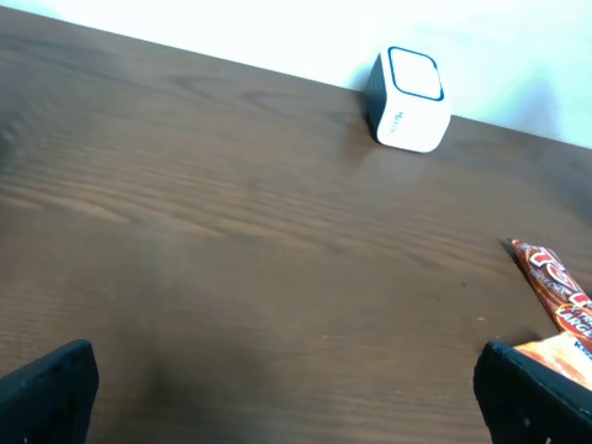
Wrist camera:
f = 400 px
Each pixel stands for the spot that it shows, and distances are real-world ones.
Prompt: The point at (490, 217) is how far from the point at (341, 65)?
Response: That's roughly 30.6 cm.

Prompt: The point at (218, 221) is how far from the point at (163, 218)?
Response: That's roughly 4.4 cm.

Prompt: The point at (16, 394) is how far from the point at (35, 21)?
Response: That's roughly 57.8 cm.

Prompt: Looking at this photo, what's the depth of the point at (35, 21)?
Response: It's about 49.0 cm away.

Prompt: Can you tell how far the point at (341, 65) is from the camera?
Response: About 59.6 cm from the camera.

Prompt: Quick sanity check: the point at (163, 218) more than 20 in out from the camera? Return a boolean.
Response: false

